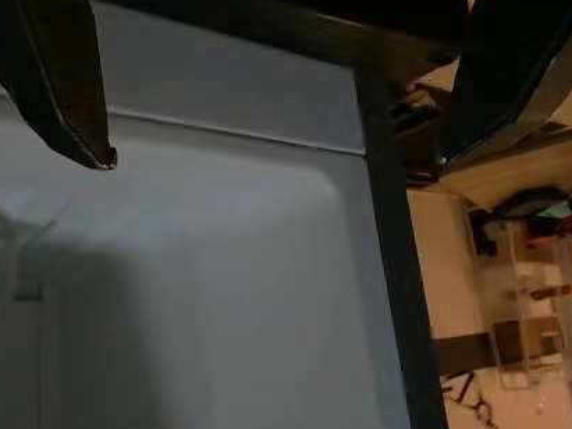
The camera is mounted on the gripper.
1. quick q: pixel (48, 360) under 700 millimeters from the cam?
Yep.
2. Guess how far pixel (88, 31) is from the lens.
8.7 centimeters.
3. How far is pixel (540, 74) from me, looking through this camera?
8.0 centimeters.
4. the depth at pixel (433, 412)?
23.2 centimeters.
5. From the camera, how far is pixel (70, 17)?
7.9 centimeters.
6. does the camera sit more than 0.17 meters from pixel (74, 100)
Nope.
